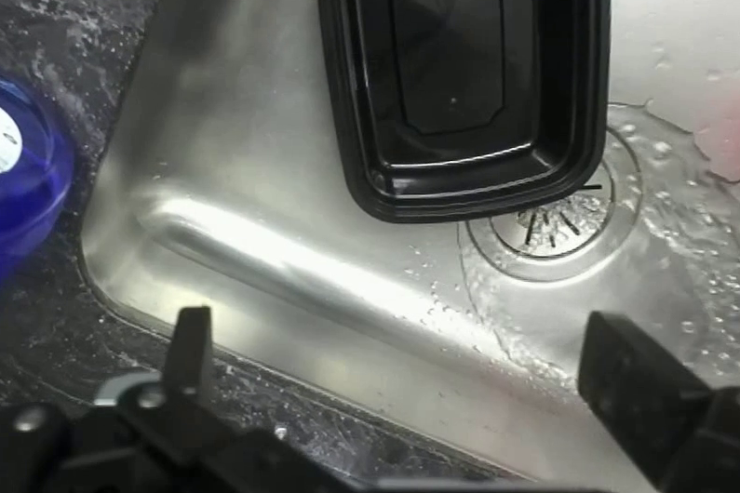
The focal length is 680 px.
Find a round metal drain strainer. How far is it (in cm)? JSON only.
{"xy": [543, 243], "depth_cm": 47.1}
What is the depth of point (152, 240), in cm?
43.7
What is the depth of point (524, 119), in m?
0.434
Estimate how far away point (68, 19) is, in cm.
29.6
